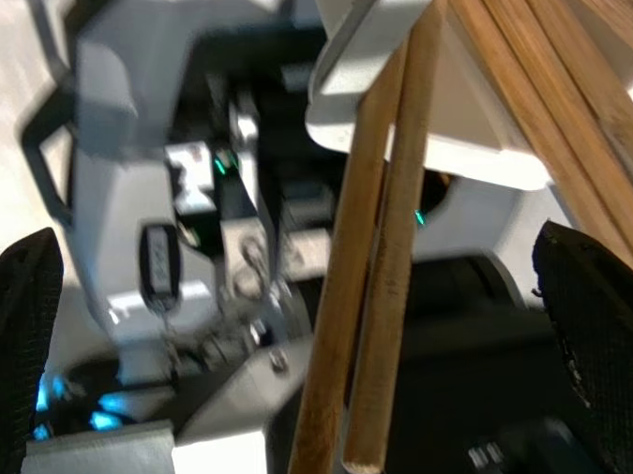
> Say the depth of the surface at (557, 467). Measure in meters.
0.347
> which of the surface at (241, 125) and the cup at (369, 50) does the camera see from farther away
surface at (241, 125)
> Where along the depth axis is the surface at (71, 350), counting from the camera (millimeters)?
1167
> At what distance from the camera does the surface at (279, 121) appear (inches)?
22.3
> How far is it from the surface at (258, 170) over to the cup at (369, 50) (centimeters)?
49.2
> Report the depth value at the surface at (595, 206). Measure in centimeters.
13.8
